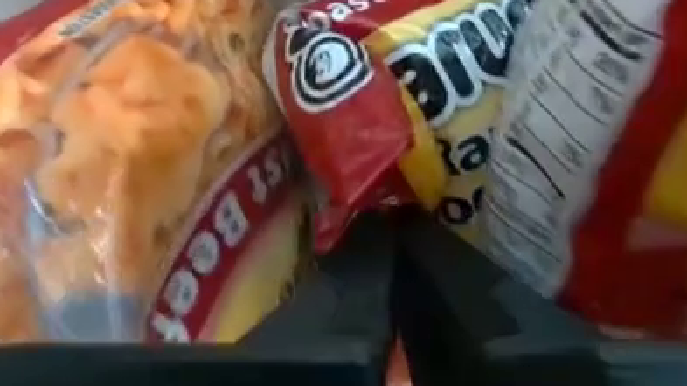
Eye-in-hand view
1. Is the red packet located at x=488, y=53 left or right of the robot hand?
For the red packet located at x=488, y=53, it's right.
